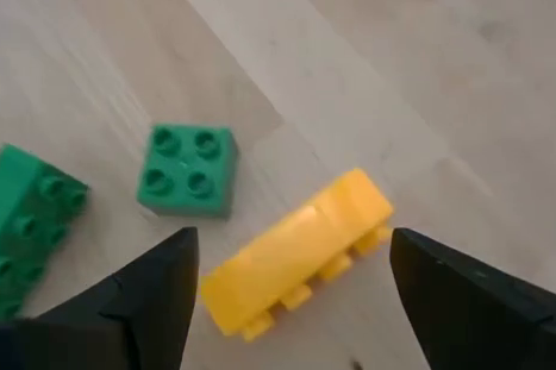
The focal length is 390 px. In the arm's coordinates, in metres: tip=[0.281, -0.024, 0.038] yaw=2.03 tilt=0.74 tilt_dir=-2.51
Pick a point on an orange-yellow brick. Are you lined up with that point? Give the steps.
Orange-yellow brick: pixel (293, 264)
Spot straight below the gripper: (300, 253)
Error right in the image ≈ -0.002 m
Error up in the image ≈ -0.004 m
Image right, in the arm's axes = (cos(yaw), sin(yaw)) = (cos(2.03), sin(2.03)) = (-0.443, 0.896)
Image up, in the arm's axes = (-sin(yaw), cos(yaw)) = (-0.896, -0.443)
Move = error right · image right + error up · image up = -0.002 · (-0.443, 0.896) + (-0.004) · (-0.896, -0.443) = (0.004, 0.000) m
Target = tip + move = (0.281, -0.024) + (0.004, 0.000) = (0.285, -0.024) m
Distance to move = √(0.004² + 0.000²) = 0.004 m
Lined up (within 0.02 m)? 0.004 < 0.02, so yes
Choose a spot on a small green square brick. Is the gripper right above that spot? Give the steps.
Small green square brick: pixel (186, 170)
Spot straight below the gripper: (300, 253)
Error right in the image ≈ -0.040 m
Error up in the image ≈ 0.031 m
Image right, in the arm's axes = (cos(yaw), sin(yaw)) = (cos(2.03), sin(2.03)) = (-0.443, 0.896)
Image up, in the arm's axes = (-sin(yaw), cos(yaw)) = (-0.896, -0.443)
Move = error right · image right + error up · image up = -0.040 · (-0.443, 0.896) + 0.031 · (-0.896, -0.443) = (-0.010, -0.050) m
Target = tip + move = (0.281, -0.024) + (-0.010, -0.050) = (0.271, -0.074) m
Distance to move = √((-0.010)² + (-0.050)²) = 0.051 m
Lined up (within 0.02 m)? 0.051 ≥ 0.02, so no
